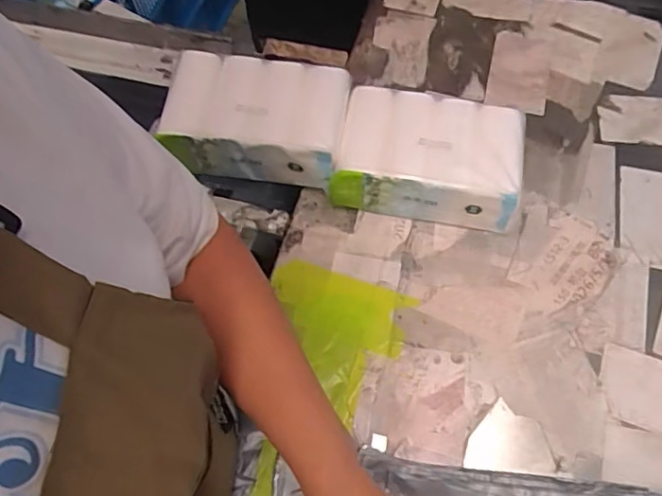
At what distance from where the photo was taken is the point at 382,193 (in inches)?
25.52

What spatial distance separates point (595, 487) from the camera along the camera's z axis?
53.1 centimetres

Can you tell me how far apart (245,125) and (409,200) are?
0.206 m

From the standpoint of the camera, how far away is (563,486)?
53.2 centimetres

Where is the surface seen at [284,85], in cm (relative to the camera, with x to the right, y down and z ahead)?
(-5.6, -19.3, 67.2)

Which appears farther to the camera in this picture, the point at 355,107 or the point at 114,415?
the point at 355,107

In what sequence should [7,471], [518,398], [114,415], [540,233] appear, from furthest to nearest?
[540,233], [518,398], [114,415], [7,471]

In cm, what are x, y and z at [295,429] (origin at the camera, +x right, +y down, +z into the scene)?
(-2.3, 11.9, 37.2)

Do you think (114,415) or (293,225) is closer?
(114,415)

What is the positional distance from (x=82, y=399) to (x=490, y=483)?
414 mm

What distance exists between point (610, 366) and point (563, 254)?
0.448 ft

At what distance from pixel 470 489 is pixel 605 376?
0.623ft

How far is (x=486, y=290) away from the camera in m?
0.639

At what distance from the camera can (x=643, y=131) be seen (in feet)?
2.467

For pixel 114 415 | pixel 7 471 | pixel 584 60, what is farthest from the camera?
pixel 584 60

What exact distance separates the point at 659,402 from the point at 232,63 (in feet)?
2.005

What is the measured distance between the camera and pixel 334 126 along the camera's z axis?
0.653 metres

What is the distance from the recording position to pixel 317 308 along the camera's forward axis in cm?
62.8

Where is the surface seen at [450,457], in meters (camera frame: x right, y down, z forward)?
(0.117, 0.205, 0.554)

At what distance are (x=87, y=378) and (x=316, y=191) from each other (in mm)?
477

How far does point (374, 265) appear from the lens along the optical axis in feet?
2.151

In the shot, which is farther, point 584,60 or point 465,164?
point 584,60

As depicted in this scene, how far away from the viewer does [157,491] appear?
0.951 feet
